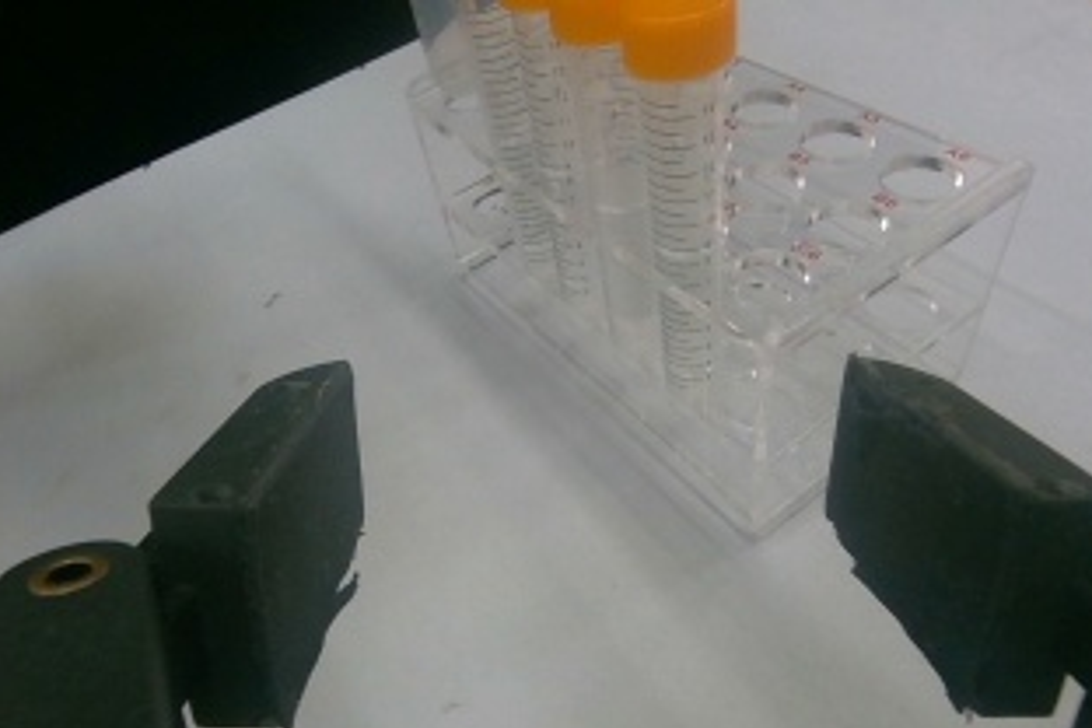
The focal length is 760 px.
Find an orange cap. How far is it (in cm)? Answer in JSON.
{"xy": [680, 40], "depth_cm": 13.0}
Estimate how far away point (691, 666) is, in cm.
18.1
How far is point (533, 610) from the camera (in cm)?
19.6
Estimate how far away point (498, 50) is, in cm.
18.8
